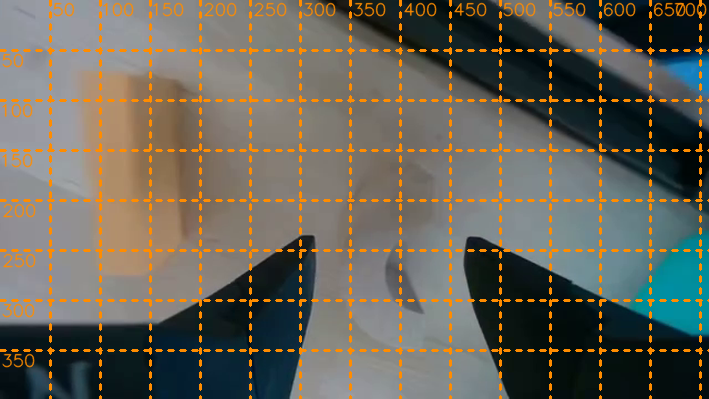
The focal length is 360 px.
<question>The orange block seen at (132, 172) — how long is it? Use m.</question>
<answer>approx. 0.059 metres</answer>
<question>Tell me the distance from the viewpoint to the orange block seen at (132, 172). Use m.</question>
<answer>approx. 0.100 metres</answer>
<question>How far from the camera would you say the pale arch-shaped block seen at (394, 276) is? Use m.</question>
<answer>approx. 0.148 metres</answer>
